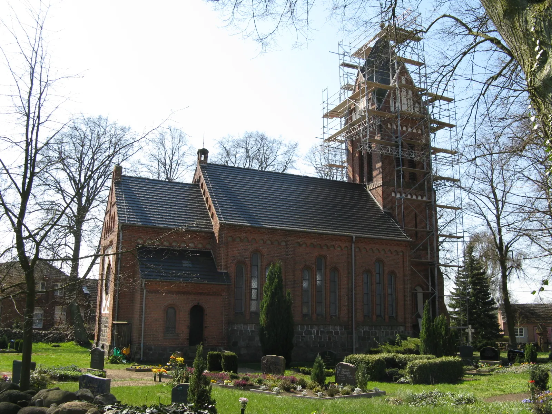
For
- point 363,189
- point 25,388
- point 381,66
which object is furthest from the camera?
point 363,189

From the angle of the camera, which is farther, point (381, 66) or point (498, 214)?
point (498, 214)

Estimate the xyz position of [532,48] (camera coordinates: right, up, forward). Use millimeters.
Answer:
(2474, 1533, 4895)

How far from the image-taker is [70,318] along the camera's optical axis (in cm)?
3603

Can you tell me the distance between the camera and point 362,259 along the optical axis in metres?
28.8

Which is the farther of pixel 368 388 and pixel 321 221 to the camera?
pixel 321 221

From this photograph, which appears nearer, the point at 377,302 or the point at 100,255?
the point at 100,255

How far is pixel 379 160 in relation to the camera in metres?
33.3

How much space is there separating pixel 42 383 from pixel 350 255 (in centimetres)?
1814

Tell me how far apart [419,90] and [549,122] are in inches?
646

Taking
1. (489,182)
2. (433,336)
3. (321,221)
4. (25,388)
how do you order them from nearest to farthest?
(25,388) < (489,182) < (433,336) < (321,221)

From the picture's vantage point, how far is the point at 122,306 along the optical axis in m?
23.7

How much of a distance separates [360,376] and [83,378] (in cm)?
795

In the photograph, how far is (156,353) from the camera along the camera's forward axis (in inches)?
888

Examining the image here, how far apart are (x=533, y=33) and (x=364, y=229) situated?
24921 mm

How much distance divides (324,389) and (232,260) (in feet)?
37.0

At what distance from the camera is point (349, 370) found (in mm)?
16031

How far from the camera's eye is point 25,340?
1095 centimetres

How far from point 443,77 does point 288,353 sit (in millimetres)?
17202

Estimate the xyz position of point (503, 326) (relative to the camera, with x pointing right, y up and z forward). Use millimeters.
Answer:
(27788, -14620, 61875)

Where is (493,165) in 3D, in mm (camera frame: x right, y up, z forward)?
(6086, 1163, 14195)

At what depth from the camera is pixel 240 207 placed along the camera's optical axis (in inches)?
1067

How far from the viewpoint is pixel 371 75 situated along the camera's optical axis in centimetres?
3453
